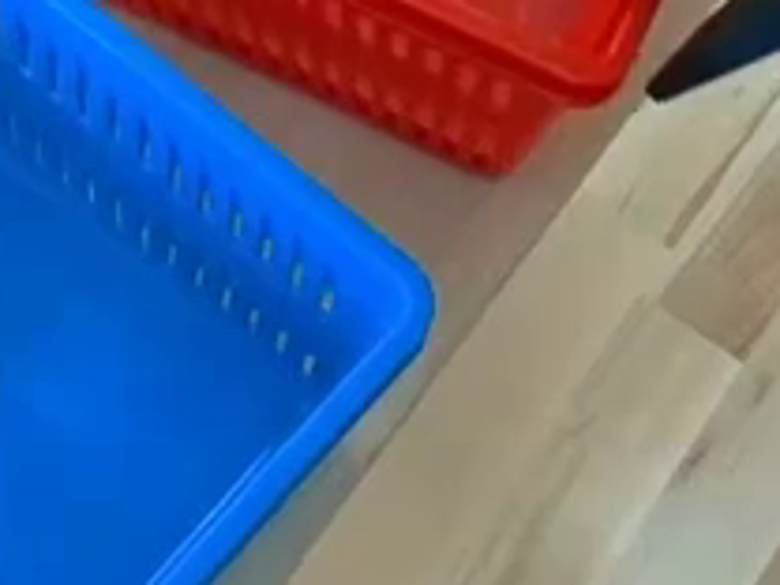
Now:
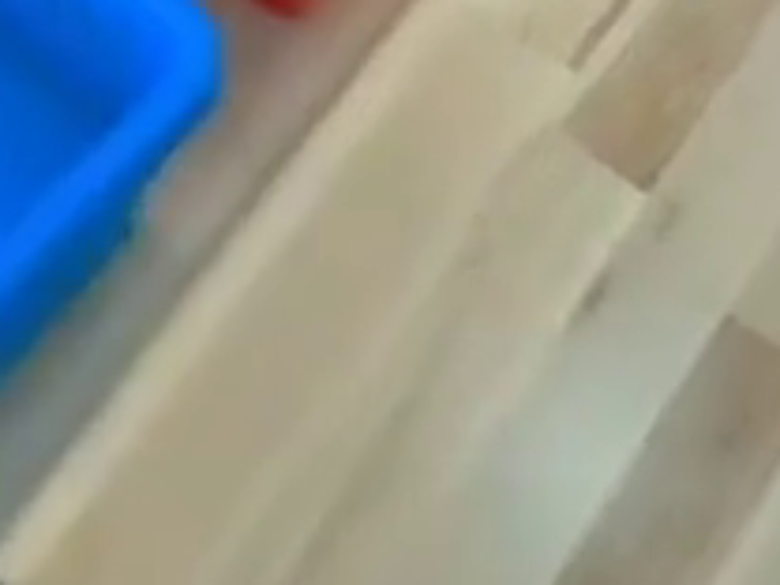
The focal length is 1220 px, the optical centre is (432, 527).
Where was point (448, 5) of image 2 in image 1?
hidden
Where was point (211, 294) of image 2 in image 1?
hidden
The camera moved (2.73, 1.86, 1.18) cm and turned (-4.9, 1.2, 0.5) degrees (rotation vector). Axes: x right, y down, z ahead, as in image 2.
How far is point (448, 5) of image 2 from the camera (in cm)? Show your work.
Same point in image 1: hidden, so can't triangulate
Estimated depth ≈ 42.0 cm
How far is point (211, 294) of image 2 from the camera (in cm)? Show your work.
Same point in image 1: hidden, so can't triangulate
Estimated depth ≈ 38.9 cm
